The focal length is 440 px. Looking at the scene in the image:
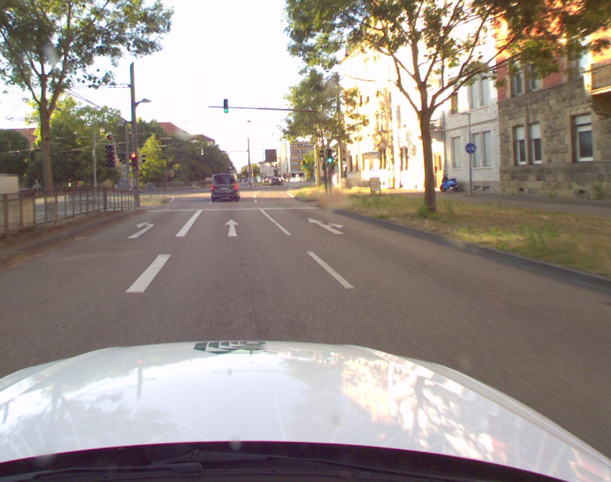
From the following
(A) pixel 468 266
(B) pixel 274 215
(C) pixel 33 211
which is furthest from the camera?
(B) pixel 274 215

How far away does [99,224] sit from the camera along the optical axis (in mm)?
13406

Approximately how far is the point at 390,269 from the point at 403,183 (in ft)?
107

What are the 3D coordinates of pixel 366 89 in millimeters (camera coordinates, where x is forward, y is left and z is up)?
(46122, -6106, 15714)

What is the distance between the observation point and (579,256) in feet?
25.1

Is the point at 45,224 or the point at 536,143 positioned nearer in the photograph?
the point at 45,224

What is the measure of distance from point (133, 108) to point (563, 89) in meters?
21.2

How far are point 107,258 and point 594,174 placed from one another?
19.7 metres

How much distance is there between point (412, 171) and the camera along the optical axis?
37801 millimetres

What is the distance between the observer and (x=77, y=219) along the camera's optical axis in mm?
12906

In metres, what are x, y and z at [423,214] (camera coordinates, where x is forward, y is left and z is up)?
(15.55, -3.72, 0.95)

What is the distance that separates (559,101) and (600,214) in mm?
8649

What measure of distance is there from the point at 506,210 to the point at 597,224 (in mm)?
4146

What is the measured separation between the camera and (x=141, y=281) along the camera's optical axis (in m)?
6.44

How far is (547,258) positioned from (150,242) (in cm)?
815

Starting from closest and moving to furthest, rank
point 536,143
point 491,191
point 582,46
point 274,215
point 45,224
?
point 45,224 → point 582,46 → point 274,215 → point 536,143 → point 491,191

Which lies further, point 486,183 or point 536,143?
point 486,183

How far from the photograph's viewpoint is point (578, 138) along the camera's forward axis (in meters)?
21.1

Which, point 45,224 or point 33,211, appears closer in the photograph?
point 33,211

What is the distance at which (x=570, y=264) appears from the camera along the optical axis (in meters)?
7.62

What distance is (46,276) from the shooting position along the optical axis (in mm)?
6725

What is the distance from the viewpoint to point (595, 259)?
785 centimetres

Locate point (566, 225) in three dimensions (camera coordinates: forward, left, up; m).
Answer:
(12.30, -6.24, 0.50)
